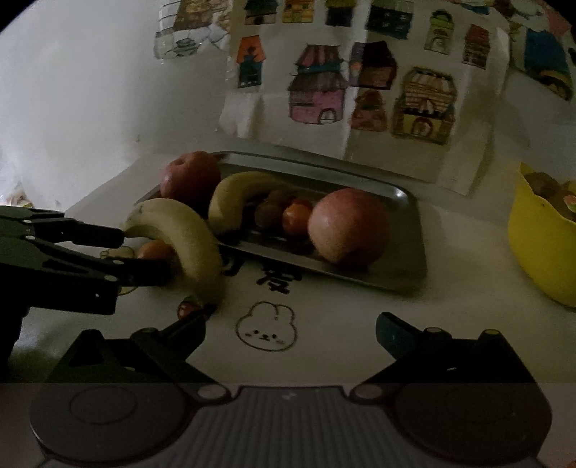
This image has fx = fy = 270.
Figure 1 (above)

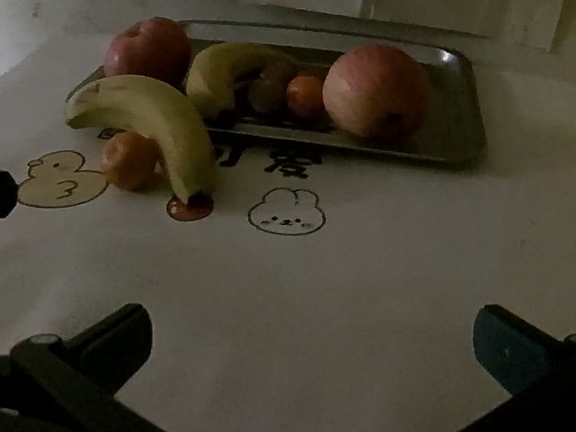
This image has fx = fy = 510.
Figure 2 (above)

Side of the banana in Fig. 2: left.
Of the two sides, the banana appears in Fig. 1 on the left.
